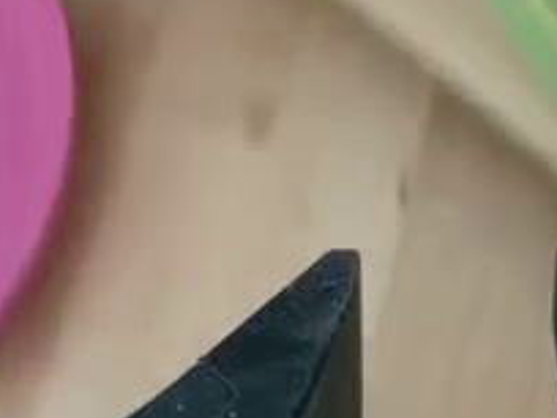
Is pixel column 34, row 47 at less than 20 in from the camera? yes
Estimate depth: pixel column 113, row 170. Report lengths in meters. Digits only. 0.284
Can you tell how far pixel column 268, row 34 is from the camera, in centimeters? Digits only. 27.9
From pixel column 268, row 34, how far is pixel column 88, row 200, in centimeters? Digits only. 7.6
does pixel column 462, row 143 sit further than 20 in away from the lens no
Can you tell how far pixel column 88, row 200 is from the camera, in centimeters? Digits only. 28.4
